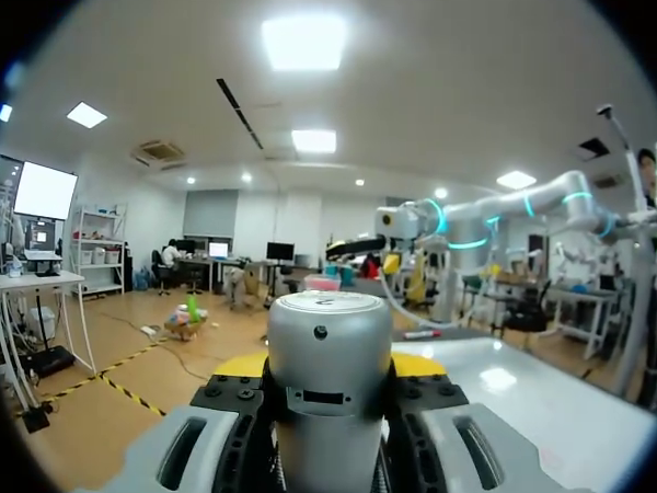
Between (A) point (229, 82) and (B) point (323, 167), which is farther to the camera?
(B) point (323, 167)

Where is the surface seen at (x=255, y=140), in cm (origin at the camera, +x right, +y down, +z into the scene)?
(-109.3, -158.8, 310.8)

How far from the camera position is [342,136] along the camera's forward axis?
9.774 feet

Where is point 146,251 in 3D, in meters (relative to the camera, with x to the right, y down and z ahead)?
(-3.975, 0.065, 3.916)

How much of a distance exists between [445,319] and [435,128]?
226.3 centimetres

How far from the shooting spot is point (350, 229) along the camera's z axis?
200.50 inches

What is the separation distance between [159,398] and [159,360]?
570 mm

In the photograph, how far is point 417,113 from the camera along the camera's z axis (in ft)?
7.203

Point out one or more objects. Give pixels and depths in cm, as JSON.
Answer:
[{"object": "probe", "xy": [329, 334], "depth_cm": 7.1}]

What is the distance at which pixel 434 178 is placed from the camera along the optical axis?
4.002 meters

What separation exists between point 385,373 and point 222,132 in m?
3.496

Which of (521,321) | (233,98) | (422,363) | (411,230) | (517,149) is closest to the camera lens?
(422,363)

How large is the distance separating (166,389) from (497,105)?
3841 millimetres

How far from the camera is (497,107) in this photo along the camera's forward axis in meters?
1.639

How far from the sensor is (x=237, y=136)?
2.935 meters

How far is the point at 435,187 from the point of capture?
14.679 ft

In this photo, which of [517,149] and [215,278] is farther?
[215,278]

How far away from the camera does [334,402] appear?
0.069 metres
